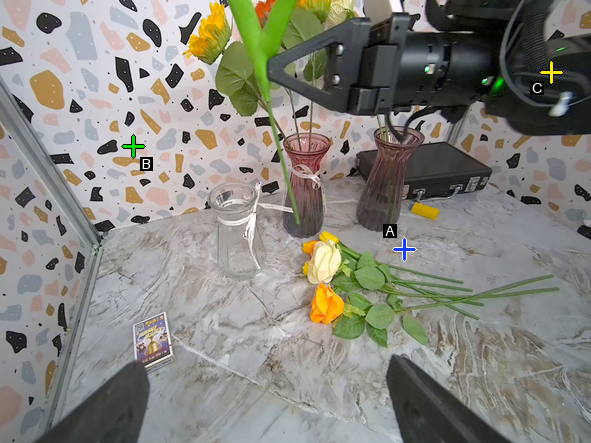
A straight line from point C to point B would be 66 cm long.
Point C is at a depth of 21 cm.
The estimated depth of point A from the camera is 61 cm.
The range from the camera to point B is 55 cm.
